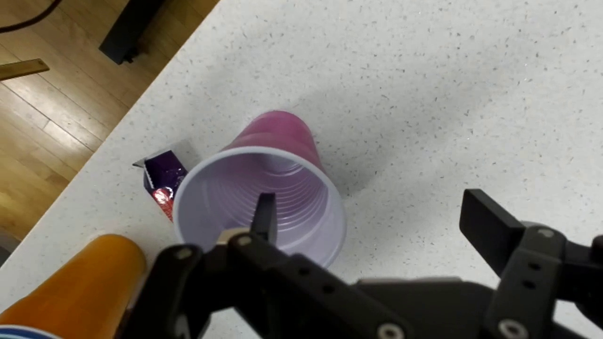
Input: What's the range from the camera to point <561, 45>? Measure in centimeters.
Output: 25.4
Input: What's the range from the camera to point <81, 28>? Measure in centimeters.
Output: 109.7
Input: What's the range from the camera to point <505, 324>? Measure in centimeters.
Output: 7.2
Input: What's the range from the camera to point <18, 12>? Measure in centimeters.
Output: 108.1
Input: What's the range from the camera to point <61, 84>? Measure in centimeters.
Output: 118.2
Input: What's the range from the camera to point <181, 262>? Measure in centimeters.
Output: 10.4
